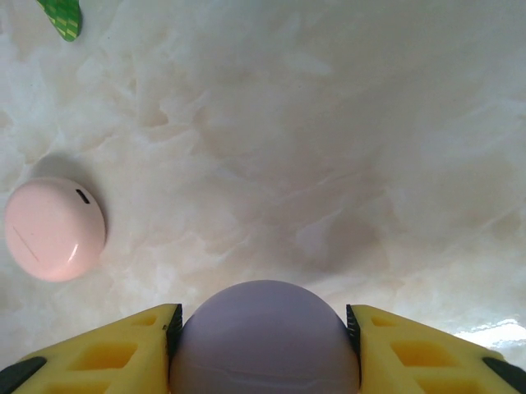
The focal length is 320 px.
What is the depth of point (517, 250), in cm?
10.5
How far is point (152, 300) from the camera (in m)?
0.154
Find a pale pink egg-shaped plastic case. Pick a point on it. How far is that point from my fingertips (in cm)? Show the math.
Where the fingertips would meet: at (265, 322), depth ~ 9.3 cm
Pale pink egg-shaped plastic case: at (55, 230), depth ~ 14.0 cm
Forward = object depth - fingertip depth = 14.0 - 9.3 = 4.7 cm
Right of the fingertips ~ -9.1 cm
Down from the fingertips ~ -2.2 cm
Distance = sqrt(forward**2 + right**2 + down**2) = sqrt(4.7**2 + (-9.1)**2 + (-2.2)**2) = 10.5 cm
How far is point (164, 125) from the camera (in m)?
0.138
